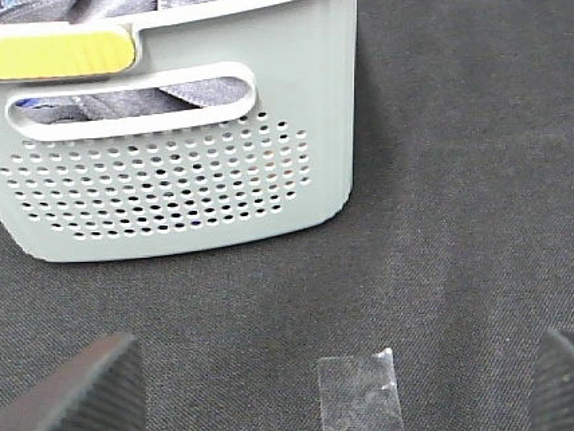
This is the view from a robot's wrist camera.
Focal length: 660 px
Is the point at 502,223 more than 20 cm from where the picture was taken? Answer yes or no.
Yes.

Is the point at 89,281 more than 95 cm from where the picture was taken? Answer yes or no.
No.

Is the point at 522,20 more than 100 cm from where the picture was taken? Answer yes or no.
No.

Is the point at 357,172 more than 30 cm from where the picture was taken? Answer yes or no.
Yes.

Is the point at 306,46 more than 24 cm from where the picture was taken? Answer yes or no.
Yes.

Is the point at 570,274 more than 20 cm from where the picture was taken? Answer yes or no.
Yes.

